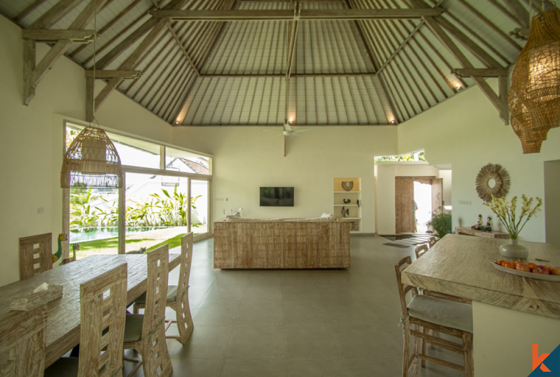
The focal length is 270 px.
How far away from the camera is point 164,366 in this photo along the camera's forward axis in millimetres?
2291

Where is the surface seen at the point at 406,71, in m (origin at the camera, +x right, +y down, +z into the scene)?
(3.48, -3.20, 7.39)

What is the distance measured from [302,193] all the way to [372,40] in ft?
16.4

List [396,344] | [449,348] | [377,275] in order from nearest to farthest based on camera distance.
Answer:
[449,348], [396,344], [377,275]

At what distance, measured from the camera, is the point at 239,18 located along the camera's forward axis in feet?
16.5

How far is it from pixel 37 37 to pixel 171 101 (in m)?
4.53

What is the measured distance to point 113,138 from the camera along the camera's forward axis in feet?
18.2

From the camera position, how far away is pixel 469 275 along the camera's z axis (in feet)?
5.89

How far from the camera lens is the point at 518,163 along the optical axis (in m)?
4.97

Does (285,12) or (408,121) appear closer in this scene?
(285,12)

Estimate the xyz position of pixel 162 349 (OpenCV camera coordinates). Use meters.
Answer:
(-1.02, 1.40, 2.33)

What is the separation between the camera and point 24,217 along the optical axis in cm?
370

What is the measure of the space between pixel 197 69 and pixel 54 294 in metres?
7.53

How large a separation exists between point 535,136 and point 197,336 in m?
3.82

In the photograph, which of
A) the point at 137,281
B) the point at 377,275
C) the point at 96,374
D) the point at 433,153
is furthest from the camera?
the point at 433,153

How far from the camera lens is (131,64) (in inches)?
197

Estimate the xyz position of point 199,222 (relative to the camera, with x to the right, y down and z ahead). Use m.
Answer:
(-2.63, 1.10, 8.80)

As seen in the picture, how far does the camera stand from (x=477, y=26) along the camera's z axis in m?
5.00

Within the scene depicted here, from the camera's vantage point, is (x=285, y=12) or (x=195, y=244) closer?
(x=285, y=12)

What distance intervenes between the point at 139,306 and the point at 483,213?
657cm

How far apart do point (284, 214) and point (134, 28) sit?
6.53m

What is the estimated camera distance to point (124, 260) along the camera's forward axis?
3.08 metres

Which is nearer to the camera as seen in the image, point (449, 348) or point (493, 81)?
point (449, 348)
